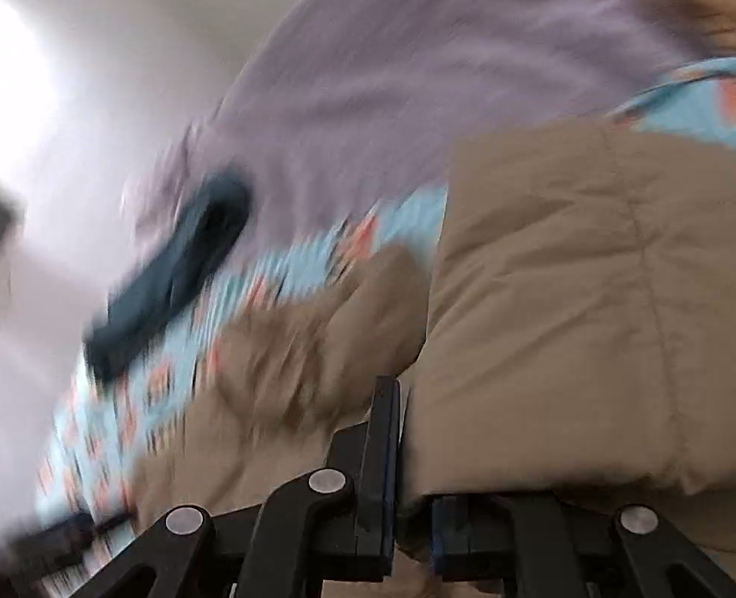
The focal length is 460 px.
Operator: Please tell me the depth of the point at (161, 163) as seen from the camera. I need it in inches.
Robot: 38.3
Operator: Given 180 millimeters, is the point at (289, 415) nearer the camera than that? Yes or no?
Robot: no
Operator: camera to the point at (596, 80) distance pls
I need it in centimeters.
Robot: 38.1
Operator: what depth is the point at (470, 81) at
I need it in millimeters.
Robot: 512
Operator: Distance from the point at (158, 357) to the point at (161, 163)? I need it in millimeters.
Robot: 548
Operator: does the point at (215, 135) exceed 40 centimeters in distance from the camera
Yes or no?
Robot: yes
